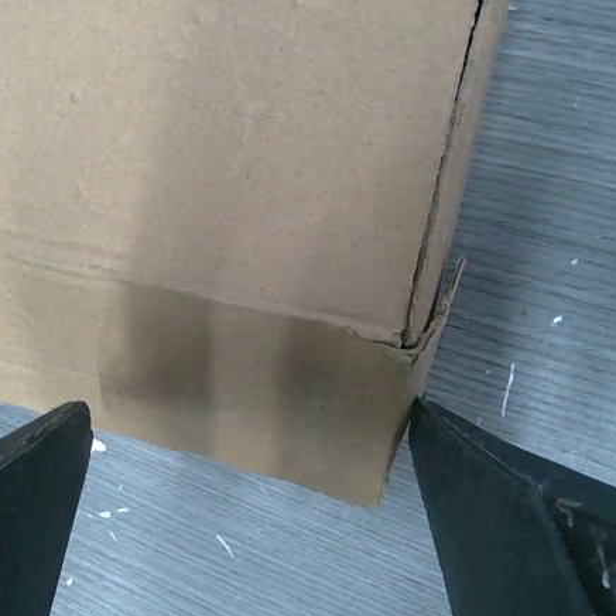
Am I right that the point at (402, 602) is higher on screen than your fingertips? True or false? False.
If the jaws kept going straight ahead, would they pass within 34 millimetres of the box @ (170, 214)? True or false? False.
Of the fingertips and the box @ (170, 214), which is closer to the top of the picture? The box @ (170, 214).
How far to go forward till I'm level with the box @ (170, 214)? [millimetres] 29 millimetres.
